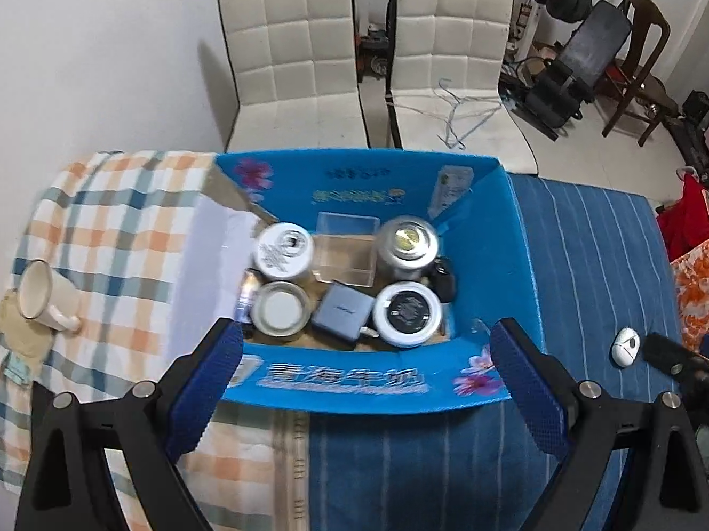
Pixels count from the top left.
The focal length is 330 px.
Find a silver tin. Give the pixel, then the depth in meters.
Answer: column 408, row 246, 0.349 meters
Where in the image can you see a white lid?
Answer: column 280, row 310
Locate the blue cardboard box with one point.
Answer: column 491, row 271
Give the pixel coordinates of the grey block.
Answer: column 342, row 312
